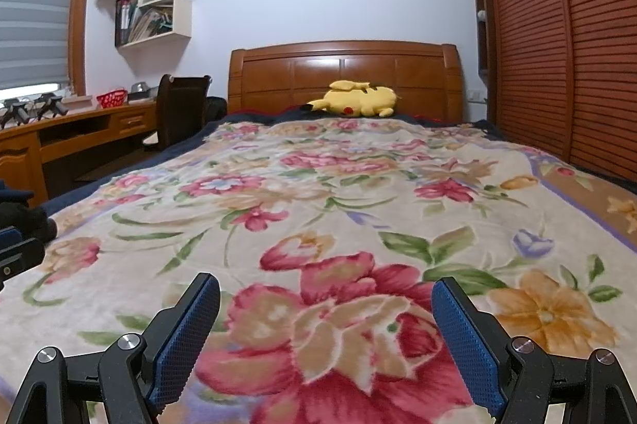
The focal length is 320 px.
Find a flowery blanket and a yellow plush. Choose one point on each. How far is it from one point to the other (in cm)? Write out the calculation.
Flowery blanket: at (327, 403), depth ≈ 19.6 cm
Yellow plush: at (349, 98), depth ≈ 167.5 cm
Difference in the image plane ≈ 68.2 cm
Depth difference = 167.5 - 19.6 = 147.9 cm
Distance = √(difference in the image plane² + depth difference²) = √(68.2² + 147.9²) = 162.9 cm
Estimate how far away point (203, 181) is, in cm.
79.7
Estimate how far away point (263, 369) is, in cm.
23.2
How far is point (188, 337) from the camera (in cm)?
8.5
